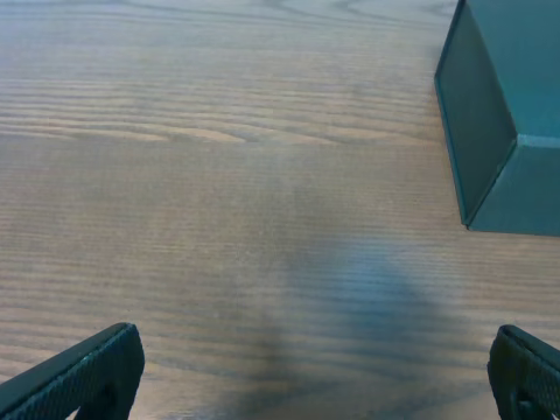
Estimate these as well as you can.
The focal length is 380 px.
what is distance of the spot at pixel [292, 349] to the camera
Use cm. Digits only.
20.5
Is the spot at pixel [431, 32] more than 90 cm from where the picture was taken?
no
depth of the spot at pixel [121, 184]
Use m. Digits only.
0.283
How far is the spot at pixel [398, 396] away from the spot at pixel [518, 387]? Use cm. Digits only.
12.4
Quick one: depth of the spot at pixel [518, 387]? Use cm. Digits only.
7.8
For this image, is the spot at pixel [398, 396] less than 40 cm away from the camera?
yes
